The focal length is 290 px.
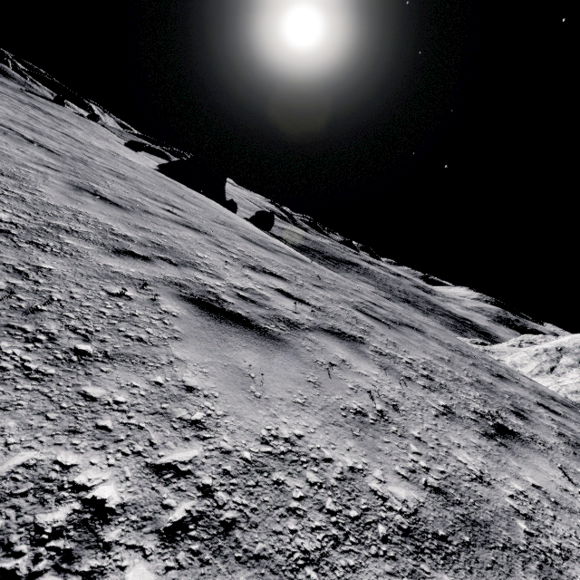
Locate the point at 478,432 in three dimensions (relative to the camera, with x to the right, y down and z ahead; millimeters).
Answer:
(1975, 1492, 3031)

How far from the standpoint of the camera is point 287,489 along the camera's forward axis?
1388 millimetres

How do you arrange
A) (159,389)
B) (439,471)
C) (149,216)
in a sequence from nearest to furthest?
(159,389), (439,471), (149,216)

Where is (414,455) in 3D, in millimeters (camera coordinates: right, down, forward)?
(903, 1199, 2102)

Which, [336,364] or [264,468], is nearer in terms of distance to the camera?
[264,468]

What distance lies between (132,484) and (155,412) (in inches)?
14.9

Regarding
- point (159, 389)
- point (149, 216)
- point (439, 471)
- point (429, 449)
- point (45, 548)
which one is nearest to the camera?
point (45, 548)

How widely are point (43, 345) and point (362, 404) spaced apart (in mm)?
2228

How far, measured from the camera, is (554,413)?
222 inches

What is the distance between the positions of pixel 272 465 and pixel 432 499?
1.07 m

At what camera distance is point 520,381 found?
7453mm

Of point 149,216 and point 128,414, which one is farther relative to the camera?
point 149,216

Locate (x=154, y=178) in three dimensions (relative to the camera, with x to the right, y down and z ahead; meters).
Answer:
(-5.95, -4.88, 12.74)

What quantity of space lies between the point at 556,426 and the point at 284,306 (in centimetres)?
500

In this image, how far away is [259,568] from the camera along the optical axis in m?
1.04

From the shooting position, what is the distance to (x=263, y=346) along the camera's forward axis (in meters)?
2.63

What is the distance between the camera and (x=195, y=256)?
14.4ft

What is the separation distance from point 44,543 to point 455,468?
2433 mm

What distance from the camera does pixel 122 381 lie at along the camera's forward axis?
5.12ft

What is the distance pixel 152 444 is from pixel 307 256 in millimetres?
59265

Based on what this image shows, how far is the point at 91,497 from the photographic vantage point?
1.02 m

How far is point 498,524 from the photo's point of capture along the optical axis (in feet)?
5.96

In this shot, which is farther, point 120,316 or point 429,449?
point 429,449
